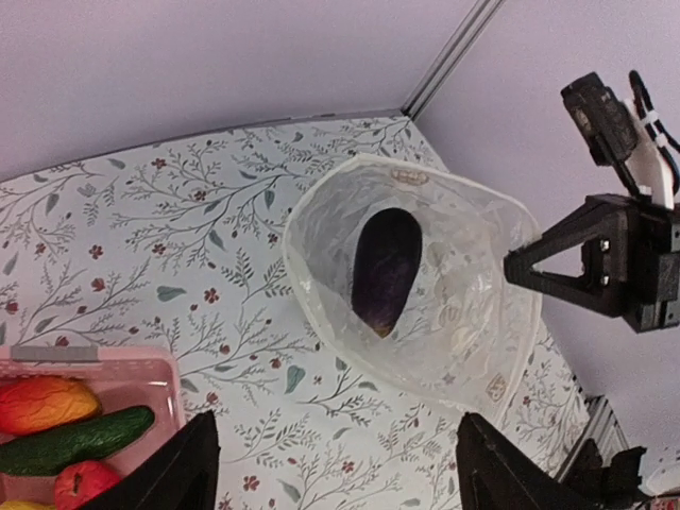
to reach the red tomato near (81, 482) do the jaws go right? No.
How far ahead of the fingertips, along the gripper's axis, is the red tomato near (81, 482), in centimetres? 3.1
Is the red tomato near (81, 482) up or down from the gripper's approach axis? down
